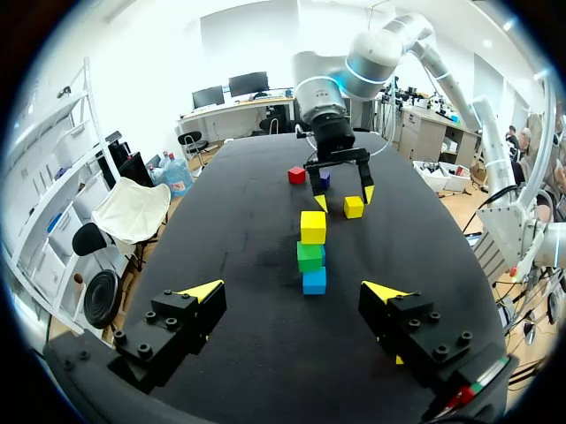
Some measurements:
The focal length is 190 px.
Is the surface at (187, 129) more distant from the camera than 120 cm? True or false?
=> true
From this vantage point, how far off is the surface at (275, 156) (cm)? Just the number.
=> 58.1
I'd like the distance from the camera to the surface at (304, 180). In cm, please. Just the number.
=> 45.6
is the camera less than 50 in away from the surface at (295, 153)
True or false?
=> true
